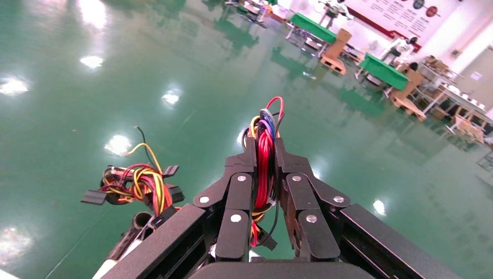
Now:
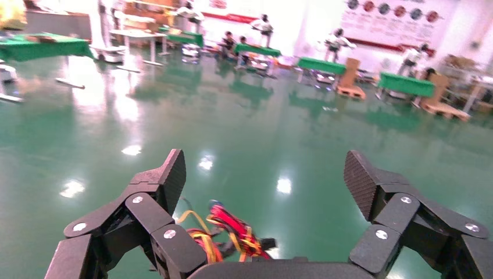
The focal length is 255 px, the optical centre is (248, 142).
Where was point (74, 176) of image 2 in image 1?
[13, 71]
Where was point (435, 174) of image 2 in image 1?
[380, 161]
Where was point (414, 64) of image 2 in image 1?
[399, 54]
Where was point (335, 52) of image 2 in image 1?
[331, 18]
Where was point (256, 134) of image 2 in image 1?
[230, 80]
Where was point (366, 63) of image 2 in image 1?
[356, 39]
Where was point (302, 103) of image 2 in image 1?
[283, 62]
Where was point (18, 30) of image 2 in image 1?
out of view
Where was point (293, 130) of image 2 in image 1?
[268, 86]
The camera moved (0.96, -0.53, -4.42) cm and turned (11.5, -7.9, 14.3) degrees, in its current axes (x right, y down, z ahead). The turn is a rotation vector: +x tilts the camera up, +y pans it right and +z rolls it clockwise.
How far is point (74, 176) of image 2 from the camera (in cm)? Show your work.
In image 1: (13, 71)
Lens distortion: small
With the camera's turn undone = (13, 71) rotated by (-11.5, 7.9, -14.3) degrees = (70, 177)
Parallax in x = 70 - 74 = -4 px, too small to triangulate
Depth by eye ≈ 184.0 cm
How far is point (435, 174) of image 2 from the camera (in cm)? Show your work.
In image 1: (380, 161)
Lens distortion: small
With the camera's turn undone = (380, 161) rotated by (-11.5, 7.9, -14.3) degrees = (439, 175)
Parallax in x = 439 - 435 = 4 px, too small to triangulate
Depth by eye ≈ 286.7 cm
